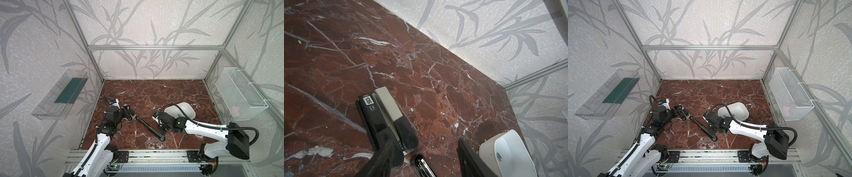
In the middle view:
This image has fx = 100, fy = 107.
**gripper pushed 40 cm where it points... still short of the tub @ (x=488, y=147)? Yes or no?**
No

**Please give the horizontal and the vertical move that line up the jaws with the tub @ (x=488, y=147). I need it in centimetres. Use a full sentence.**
Aligning the claw with the tub @ (x=488, y=147) in the end effector's frame takes 20.7 cm right and 22.0 cm down.

